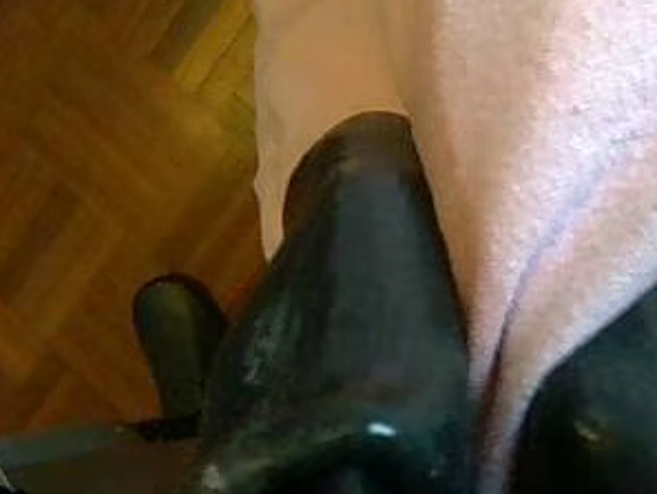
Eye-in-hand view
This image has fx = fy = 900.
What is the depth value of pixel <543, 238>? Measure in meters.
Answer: Close to 0.056m.
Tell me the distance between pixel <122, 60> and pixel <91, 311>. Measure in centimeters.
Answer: I get 21.5cm.
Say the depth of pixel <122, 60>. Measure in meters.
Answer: I'd say 0.733m.
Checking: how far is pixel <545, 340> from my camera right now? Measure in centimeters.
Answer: I'd say 5.6cm.
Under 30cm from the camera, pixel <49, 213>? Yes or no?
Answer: No
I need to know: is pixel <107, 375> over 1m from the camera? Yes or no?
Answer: No
